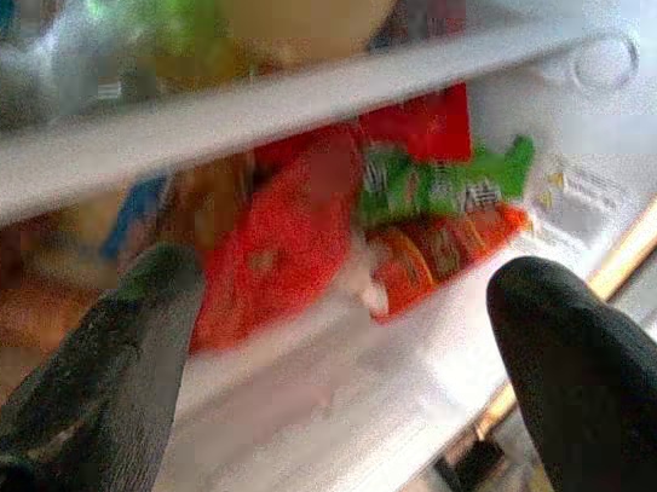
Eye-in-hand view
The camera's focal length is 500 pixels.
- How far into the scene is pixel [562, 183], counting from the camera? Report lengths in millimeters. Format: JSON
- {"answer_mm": 468}
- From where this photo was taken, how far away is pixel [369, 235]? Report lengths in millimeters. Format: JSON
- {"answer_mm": 408}
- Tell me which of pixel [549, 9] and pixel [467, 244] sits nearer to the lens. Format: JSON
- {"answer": "pixel [549, 9]"}
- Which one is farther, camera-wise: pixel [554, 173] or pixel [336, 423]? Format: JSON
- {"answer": "pixel [336, 423]"}
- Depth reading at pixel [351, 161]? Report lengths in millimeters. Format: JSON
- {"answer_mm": 363}
